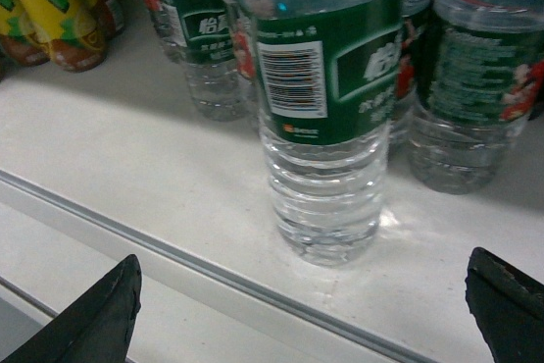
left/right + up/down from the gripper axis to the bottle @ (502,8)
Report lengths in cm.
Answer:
9.5 centimetres right, then 4.9 centimetres up
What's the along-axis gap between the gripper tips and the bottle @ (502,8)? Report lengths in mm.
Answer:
113 millimetres
